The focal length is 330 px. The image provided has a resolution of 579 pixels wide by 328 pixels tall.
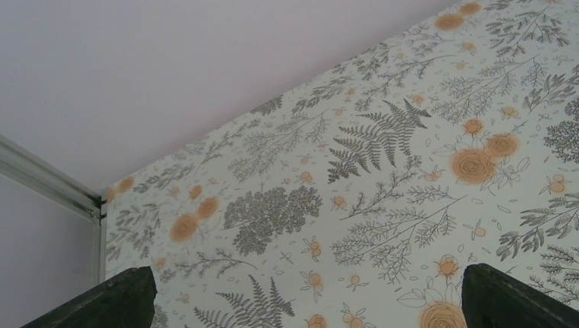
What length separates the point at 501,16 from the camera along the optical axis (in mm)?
464

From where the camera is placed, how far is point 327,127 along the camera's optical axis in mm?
456

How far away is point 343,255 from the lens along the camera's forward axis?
13.64 inches

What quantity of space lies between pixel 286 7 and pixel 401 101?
0.203 metres

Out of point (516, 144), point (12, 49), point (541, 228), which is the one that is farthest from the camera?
point (12, 49)

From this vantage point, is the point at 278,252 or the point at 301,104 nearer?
the point at 278,252

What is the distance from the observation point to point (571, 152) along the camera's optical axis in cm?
32.5

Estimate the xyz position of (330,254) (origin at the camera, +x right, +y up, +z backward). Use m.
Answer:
(0.044, -0.098, -0.352)

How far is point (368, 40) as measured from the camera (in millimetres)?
525

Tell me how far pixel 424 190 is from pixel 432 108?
0.121 meters

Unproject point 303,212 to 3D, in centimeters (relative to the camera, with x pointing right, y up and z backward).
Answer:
(1.7, -5.7, -39.3)

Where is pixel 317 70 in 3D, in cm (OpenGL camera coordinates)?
(4.6, 15.2, -53.3)

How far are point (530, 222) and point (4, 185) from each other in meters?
0.616

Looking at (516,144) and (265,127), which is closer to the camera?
(516,144)

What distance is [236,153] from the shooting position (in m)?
0.485

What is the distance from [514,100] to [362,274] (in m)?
0.275

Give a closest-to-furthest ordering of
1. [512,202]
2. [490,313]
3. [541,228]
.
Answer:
[490,313] < [541,228] < [512,202]

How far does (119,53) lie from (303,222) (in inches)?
12.44

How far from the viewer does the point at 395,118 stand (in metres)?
0.425

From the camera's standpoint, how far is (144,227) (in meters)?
0.465

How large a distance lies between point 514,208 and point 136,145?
1.681 feet

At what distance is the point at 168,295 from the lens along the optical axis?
0.390 meters
